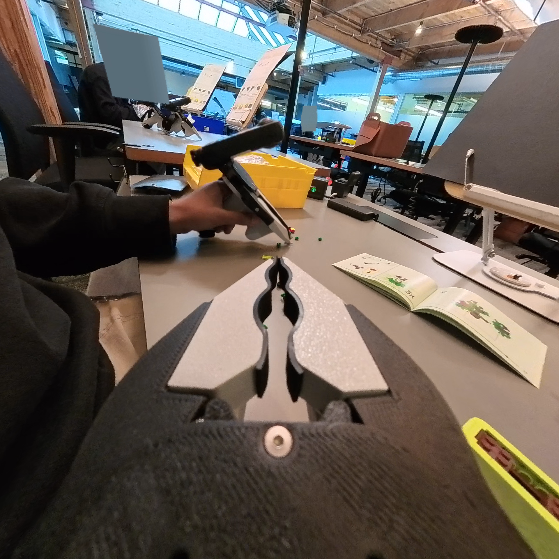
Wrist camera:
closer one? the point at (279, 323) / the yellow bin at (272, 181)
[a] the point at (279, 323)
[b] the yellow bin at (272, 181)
a
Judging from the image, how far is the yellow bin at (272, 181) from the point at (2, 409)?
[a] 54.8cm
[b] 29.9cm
a
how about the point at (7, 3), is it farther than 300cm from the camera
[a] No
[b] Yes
a
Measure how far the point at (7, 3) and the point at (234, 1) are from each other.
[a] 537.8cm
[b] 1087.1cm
a
